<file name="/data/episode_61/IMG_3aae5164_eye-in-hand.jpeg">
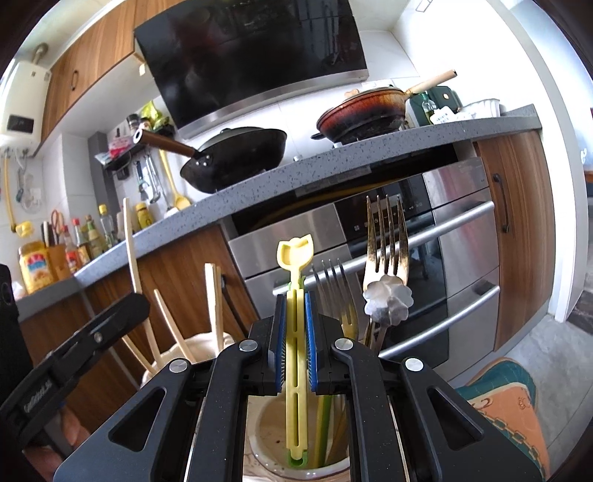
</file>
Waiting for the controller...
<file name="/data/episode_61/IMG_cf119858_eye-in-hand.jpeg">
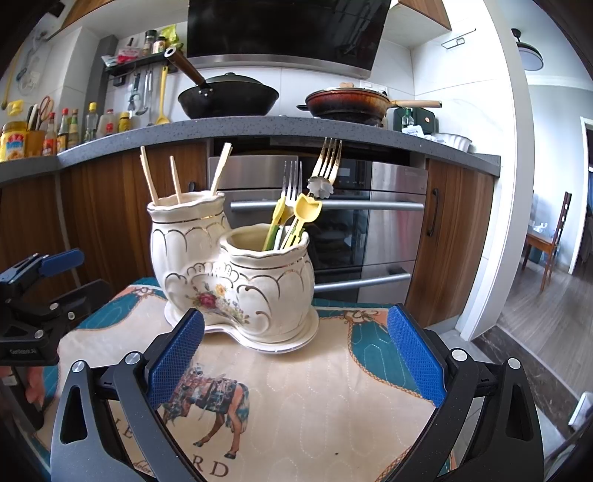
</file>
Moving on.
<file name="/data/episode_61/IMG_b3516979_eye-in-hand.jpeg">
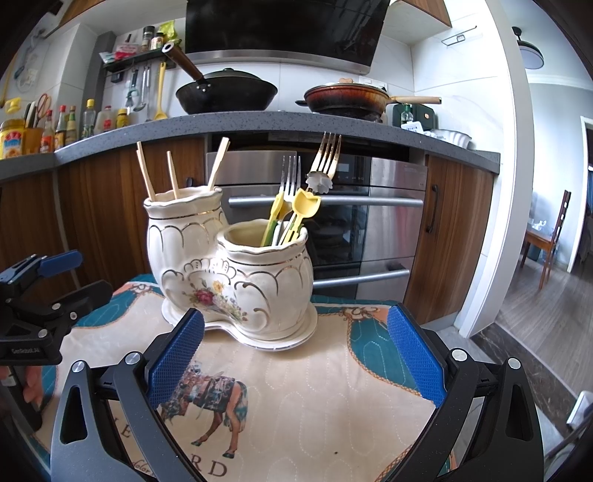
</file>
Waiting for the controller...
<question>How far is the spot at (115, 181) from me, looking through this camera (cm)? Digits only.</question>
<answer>40.1</answer>
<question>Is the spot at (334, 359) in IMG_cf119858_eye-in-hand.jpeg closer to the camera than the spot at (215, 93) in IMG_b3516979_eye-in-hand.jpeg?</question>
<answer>yes</answer>
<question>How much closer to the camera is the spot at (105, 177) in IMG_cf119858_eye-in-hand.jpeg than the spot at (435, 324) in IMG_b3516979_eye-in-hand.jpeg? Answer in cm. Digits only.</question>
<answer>46.4</answer>
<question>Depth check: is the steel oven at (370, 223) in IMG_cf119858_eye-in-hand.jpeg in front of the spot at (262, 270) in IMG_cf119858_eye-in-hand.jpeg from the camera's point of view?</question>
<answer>no</answer>
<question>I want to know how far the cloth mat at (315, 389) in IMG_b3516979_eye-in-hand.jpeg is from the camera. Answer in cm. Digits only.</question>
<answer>17.2</answer>
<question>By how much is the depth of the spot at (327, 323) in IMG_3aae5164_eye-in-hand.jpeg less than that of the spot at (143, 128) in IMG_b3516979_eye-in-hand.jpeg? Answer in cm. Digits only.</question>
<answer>26.1</answer>
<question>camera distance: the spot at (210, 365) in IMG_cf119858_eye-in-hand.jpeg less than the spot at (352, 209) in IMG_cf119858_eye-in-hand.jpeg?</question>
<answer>yes</answer>
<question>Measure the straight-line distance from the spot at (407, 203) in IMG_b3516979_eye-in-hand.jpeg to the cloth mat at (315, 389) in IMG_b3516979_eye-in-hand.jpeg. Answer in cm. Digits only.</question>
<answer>51.5</answer>
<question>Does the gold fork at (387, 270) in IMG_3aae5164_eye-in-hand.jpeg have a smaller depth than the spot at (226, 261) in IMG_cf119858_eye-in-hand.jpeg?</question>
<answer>yes</answer>
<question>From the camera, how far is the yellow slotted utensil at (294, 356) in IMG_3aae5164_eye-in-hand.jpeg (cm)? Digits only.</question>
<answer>10.2</answer>
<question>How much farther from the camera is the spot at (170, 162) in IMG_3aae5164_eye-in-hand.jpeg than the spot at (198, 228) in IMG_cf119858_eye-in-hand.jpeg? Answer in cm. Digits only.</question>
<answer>69.9</answer>
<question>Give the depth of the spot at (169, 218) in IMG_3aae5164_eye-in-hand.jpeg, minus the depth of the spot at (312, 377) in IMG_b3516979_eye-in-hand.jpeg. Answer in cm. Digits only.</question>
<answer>17.5</answer>
